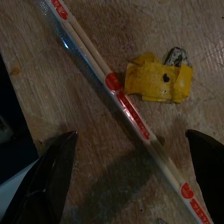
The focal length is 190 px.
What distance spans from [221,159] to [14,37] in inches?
5.05

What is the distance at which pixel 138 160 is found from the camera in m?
0.12

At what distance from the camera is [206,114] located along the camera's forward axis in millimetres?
121

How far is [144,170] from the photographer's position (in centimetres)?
12.0

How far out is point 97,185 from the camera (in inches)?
4.71

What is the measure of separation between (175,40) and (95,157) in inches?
3.54

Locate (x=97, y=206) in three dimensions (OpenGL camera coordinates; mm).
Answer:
(-9, -60, -120)

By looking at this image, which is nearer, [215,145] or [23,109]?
[215,145]

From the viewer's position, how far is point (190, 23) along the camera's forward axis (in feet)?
0.39

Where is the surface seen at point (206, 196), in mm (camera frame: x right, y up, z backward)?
(43, -38, -85)

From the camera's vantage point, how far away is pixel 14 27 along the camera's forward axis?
0.375 feet

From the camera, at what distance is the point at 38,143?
0.386 ft

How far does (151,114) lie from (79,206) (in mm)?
73

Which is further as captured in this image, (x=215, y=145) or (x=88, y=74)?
(x=88, y=74)

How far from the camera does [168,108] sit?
11.9cm

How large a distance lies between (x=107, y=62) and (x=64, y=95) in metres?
0.03
